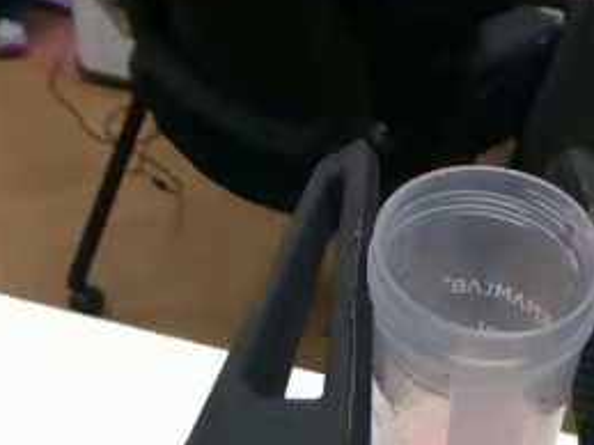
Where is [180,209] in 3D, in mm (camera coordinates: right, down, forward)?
(-241, -28, 1650)

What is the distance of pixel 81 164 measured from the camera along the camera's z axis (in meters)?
1.767

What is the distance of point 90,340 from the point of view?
1.208 ft

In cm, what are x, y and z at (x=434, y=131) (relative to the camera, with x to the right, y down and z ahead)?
(17.1, -11.1, 89.8)

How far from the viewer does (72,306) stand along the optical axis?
4.492 feet

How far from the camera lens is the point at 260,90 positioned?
0.910 m

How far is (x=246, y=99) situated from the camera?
3.136ft

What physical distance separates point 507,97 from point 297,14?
0.999 ft

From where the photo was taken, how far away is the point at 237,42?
858mm

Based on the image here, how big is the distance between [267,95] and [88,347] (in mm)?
587

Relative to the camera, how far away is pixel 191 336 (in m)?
1.350

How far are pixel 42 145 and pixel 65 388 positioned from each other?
156.9 centimetres

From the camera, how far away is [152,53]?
3.483ft

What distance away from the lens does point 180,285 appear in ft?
4.771

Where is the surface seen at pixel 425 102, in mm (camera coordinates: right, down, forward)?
(154, -143, 869)
